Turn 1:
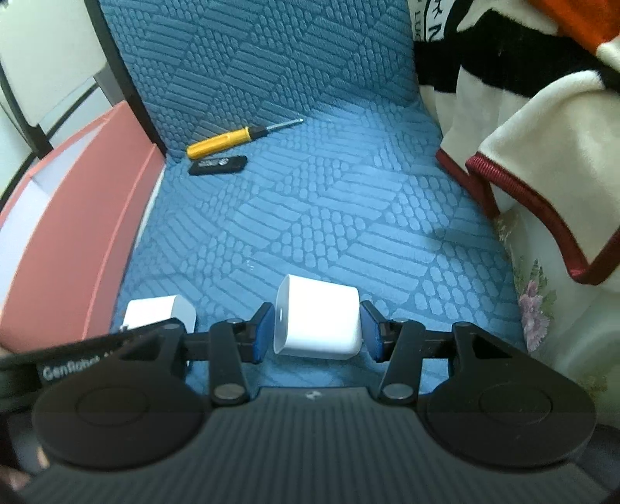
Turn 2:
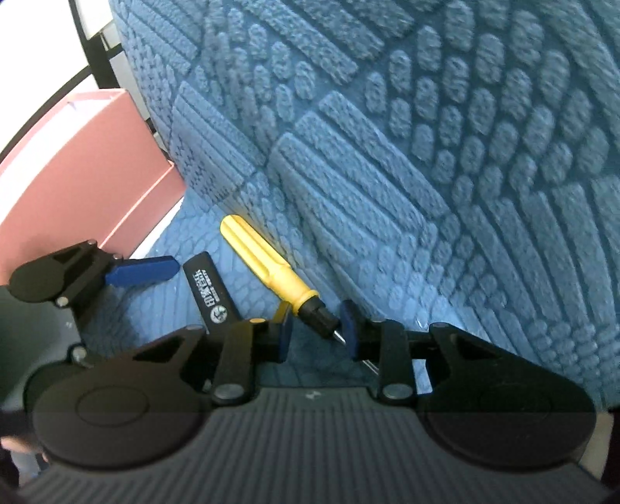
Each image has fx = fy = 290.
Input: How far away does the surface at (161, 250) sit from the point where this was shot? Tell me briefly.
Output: Maybe 23.0 cm.
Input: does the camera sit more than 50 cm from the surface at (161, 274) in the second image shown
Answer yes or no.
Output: no
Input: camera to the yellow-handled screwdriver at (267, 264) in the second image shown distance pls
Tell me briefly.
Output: Approximately 19.4 cm.
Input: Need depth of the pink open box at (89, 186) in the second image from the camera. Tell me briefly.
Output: The camera is 16.1 cm from the pink open box at (89, 186) in the second image.
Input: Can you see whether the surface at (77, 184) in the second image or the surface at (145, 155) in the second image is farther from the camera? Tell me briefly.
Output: The surface at (145, 155) in the second image is more distant.
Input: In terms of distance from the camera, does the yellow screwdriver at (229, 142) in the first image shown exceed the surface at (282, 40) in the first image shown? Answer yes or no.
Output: yes
